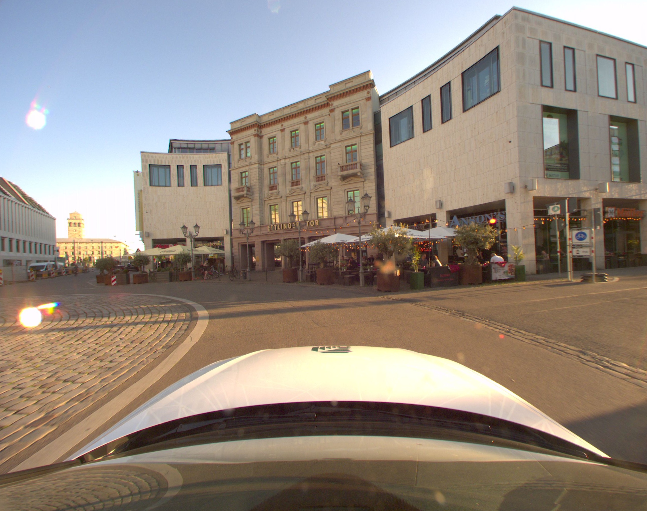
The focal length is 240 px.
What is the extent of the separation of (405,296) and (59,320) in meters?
10.1

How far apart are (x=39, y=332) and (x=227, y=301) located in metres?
4.45

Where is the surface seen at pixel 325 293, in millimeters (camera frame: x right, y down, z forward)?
(-91, 1613, 10106)

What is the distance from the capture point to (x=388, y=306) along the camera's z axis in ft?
23.0

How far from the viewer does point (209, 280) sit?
1901cm

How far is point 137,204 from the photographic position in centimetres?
3146

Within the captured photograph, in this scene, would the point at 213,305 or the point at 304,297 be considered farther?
the point at 304,297

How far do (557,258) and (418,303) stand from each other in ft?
40.4

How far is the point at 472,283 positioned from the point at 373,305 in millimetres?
6144

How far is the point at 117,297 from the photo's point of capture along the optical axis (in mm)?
10890

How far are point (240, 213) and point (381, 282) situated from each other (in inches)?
860

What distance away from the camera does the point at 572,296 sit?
7100 millimetres

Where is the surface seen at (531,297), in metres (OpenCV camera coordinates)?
(6.11, 1.28, 7.27)

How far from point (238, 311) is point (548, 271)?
15773 mm

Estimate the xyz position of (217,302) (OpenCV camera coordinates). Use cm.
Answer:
(-395, 171, 866)

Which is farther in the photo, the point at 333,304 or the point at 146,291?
the point at 146,291

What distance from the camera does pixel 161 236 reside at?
27922 millimetres

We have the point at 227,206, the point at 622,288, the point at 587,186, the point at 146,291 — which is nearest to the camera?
the point at 622,288

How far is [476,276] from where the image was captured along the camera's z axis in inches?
413

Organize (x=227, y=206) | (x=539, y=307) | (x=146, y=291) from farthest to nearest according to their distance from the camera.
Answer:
(x=227, y=206)
(x=146, y=291)
(x=539, y=307)

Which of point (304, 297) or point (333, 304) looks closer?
point (333, 304)

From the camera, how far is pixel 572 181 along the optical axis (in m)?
13.7

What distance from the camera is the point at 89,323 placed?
6095mm
